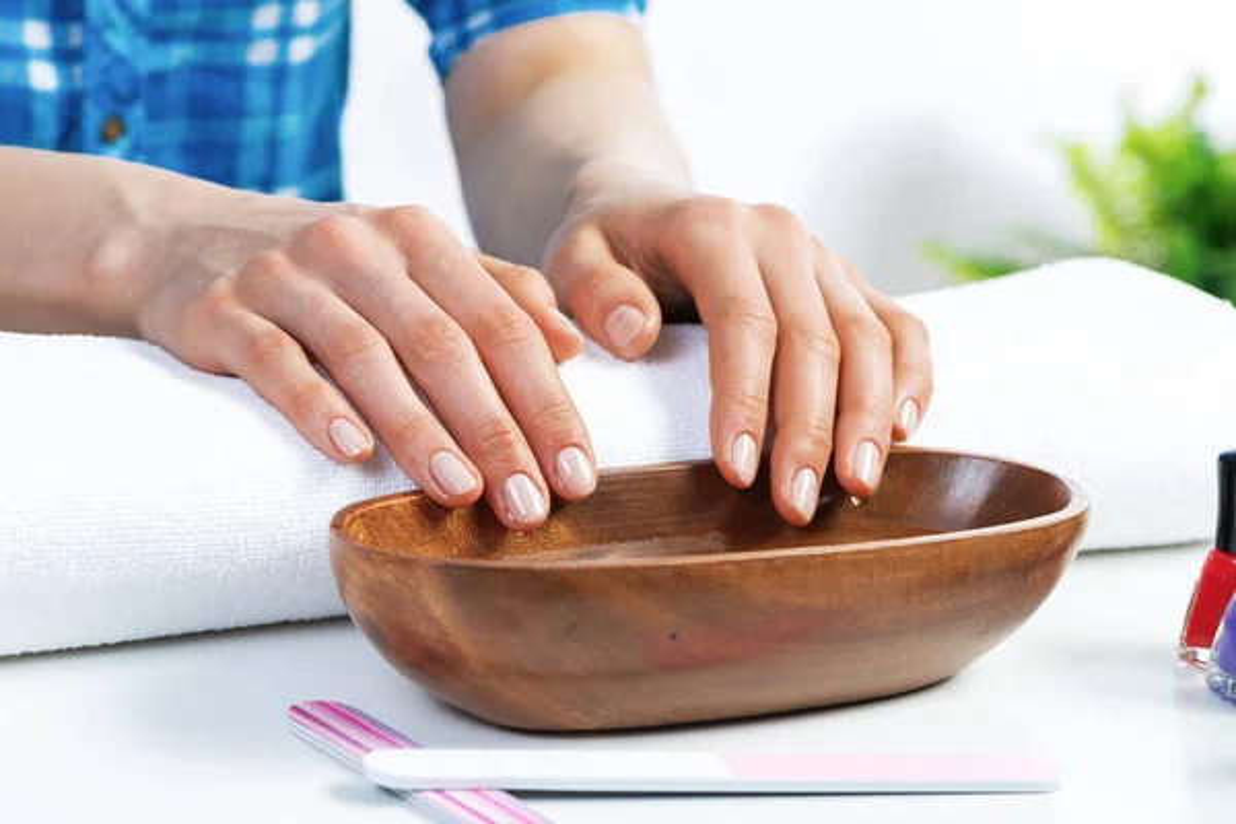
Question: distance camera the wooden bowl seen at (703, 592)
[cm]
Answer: 62.5 centimeters

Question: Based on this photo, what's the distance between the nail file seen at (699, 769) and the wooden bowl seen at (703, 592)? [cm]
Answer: 4.4 centimeters

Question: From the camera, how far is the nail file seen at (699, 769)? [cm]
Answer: 61.9 centimeters

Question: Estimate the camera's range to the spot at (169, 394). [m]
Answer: 0.751 meters

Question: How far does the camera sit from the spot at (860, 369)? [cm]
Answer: 79.2 centimeters

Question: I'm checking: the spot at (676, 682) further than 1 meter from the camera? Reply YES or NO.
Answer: NO

